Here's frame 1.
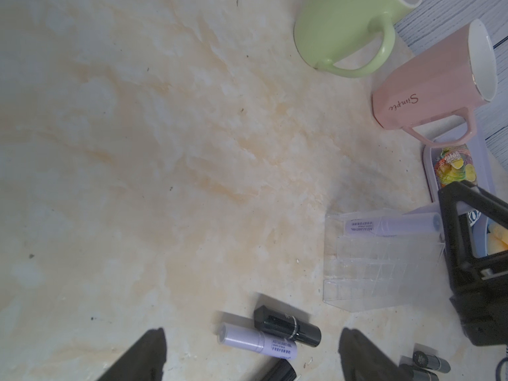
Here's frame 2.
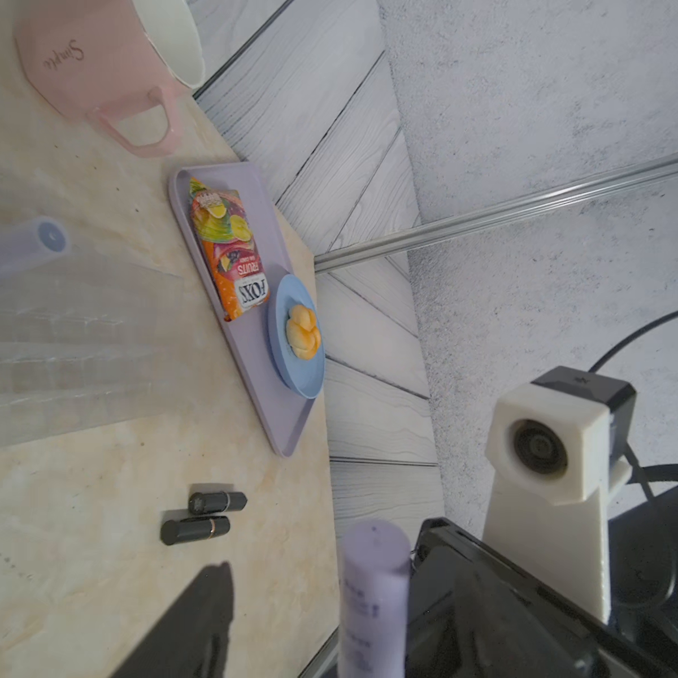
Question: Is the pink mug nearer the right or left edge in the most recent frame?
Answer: left

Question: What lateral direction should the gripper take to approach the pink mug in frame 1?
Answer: right

